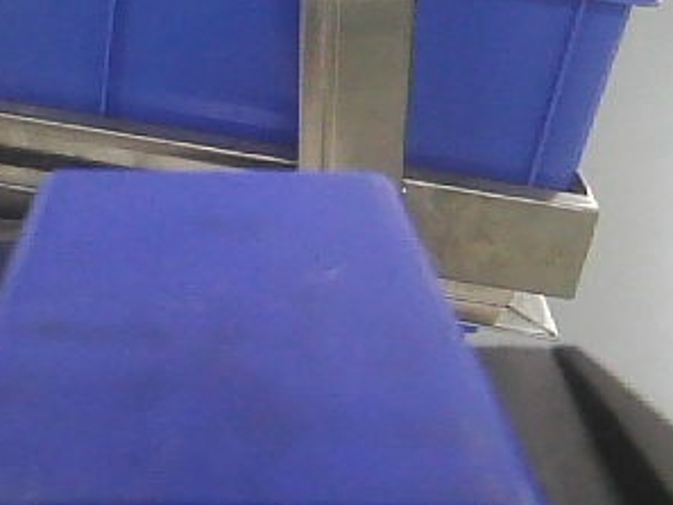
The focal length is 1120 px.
[request] Depth reading at the blue bins at (243, 23) in centimeters?
[reply] 70.2
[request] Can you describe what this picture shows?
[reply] A large, smooth blue object fills the foreground, with blue plastic bins on a metal rack behind it and a plain grey surface to the right.
[request] Guess how far the surface at (198, 125) is from the lens. (Unit: centimeters)
[reply] 73.5
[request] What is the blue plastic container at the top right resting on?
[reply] It is resting on a metal shelf.
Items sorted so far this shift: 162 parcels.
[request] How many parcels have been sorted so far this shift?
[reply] 162 parcels
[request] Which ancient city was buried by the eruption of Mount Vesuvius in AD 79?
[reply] Pompeii was buried by the eruption, along with nearby towns such as Herculaneum.
[request] Camera-to-surface at (590, 485) range in centimeters?
[reply] 9.4
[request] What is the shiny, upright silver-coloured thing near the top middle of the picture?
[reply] A metal post
